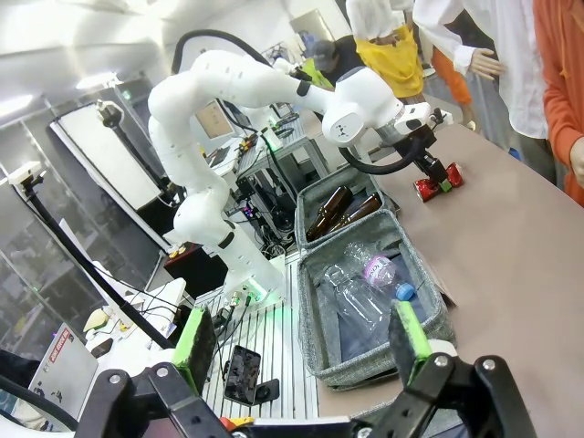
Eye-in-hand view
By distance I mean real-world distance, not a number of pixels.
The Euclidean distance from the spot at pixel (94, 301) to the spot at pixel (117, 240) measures 0.82 metres.
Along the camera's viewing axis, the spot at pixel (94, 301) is 3.50 metres out.
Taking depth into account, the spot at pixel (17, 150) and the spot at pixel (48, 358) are 3.24 metres apart.
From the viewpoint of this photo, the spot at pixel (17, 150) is 2.73 metres away.
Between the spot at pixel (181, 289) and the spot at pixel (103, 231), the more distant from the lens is the spot at pixel (103, 231).
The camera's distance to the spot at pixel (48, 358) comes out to 0.82 metres.
